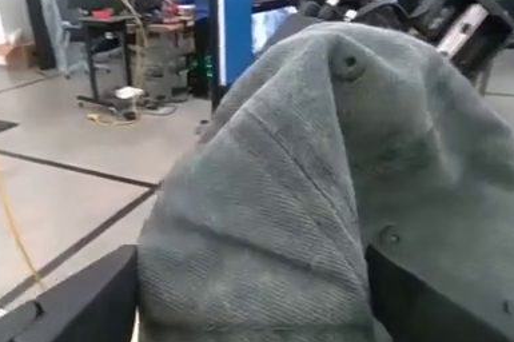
how much to nudge the hand left or right for the fabric at x=238, y=290
Measure in millimetres. Roughly is fine.
left by 4

